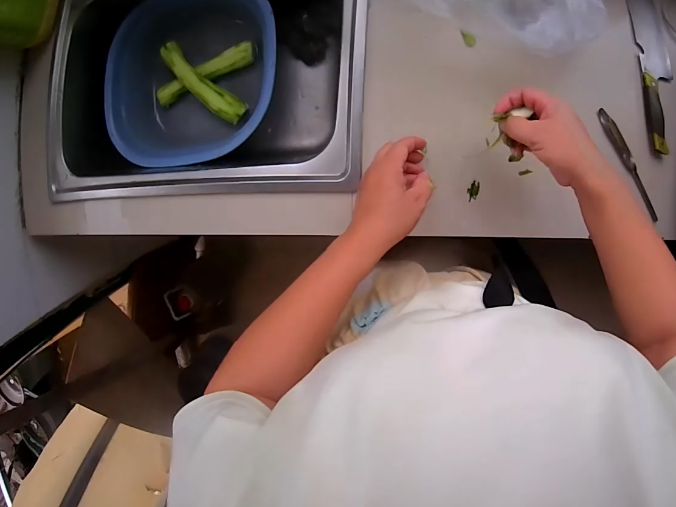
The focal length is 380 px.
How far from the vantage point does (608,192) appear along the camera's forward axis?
0.270 metres

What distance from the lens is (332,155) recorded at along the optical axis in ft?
1.448

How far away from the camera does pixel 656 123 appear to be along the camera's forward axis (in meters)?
0.371

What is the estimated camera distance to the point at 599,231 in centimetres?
29.4

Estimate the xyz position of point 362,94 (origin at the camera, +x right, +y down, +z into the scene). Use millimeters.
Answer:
(25, -189, 418)

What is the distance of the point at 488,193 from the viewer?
440 millimetres

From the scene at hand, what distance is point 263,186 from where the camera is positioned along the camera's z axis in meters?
0.452

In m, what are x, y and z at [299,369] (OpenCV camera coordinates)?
(-0.037, 0.103, 0.325)

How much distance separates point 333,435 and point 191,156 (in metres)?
0.480

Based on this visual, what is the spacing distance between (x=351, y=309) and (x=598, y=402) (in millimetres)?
299

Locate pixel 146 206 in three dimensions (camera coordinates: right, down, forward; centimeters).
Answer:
(-25.9, -6.0, 45.0)

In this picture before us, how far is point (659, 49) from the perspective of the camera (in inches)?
13.57

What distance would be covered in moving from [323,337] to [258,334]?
6.4 centimetres

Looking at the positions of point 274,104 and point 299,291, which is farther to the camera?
point 274,104

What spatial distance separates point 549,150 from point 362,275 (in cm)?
21.5

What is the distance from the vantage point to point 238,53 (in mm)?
542

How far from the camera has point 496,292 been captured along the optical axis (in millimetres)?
331

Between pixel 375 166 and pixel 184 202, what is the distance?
10.03 inches

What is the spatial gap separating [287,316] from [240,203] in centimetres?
16.5
